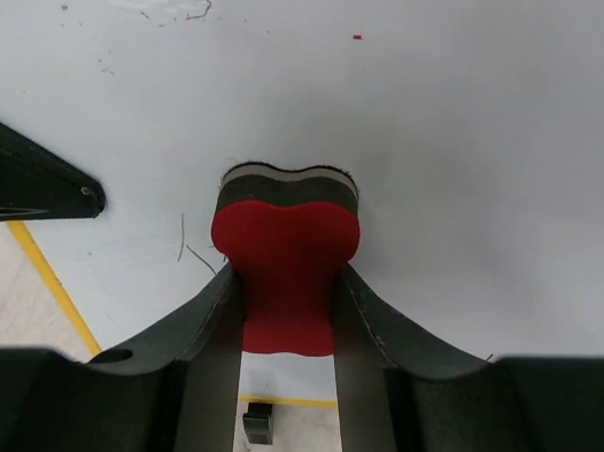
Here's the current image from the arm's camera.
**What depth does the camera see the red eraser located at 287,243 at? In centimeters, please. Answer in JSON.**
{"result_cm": 12.1}

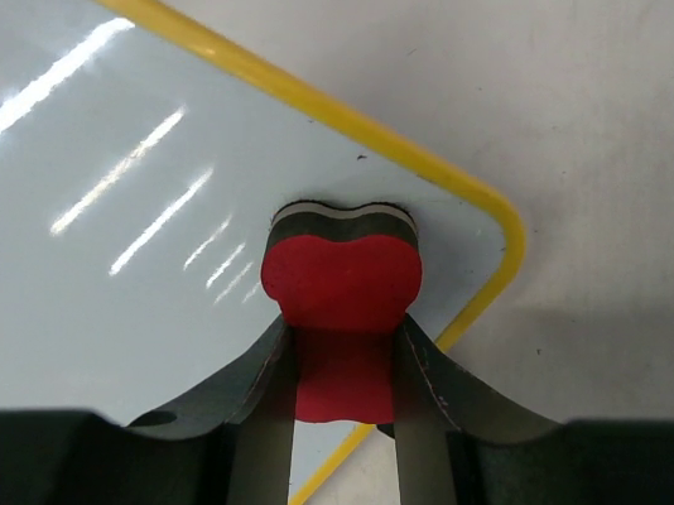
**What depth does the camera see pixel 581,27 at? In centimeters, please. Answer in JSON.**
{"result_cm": 15.1}

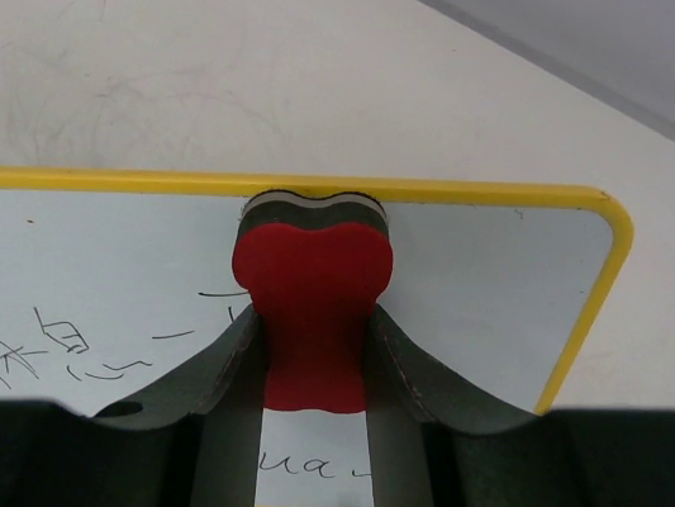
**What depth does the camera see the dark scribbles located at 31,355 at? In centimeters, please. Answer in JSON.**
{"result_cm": 19.2}

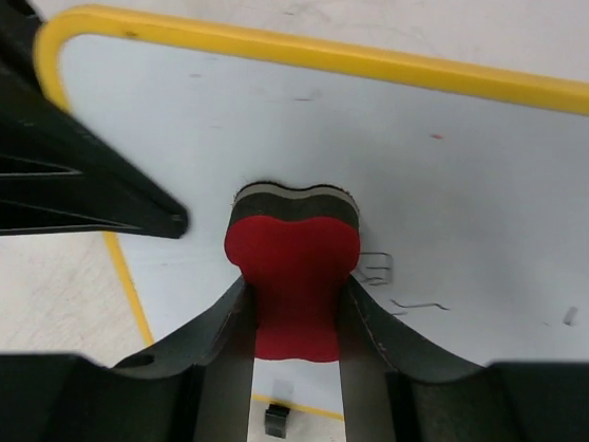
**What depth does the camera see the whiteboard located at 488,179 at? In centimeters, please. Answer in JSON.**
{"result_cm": 10.9}

